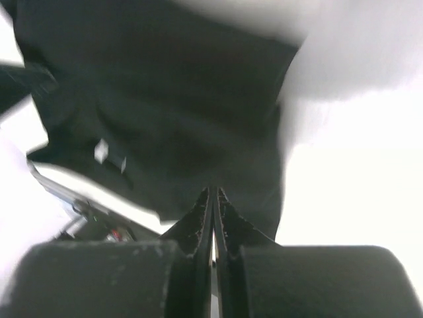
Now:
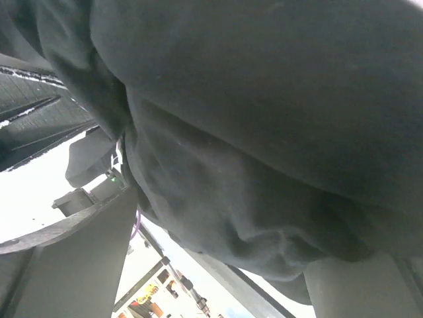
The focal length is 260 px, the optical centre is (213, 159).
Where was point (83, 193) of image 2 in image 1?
[66, 237]
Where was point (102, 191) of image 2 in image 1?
[85, 232]
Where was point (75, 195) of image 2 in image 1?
[59, 240]
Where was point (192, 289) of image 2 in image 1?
out of view
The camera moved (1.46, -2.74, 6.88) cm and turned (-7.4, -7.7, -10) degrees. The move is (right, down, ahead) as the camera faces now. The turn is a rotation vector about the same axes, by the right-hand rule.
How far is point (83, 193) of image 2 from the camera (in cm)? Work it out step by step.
Match in image 1: (66, 237)
Lens distortion: small
With the camera's turn undone = (66, 237) rotated by (7.4, 7.7, 10) degrees = (104, 177)
Disparity in x = 104 - 83 = 21 px
Pixels from centre = 104 - 213 = -109 px
Depth = (focal length × move right - pixels from centre × move ahead) / disparity = (260 × 1.46 - (-109) × 6.88) / 21 = (379.6 - (-749.92)) / 21 = 1129.52 / 21 = 53.8 cm
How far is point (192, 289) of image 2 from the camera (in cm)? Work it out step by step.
Match in image 1: out of view, so can't triangulate
Depth ≈ 84.8 cm
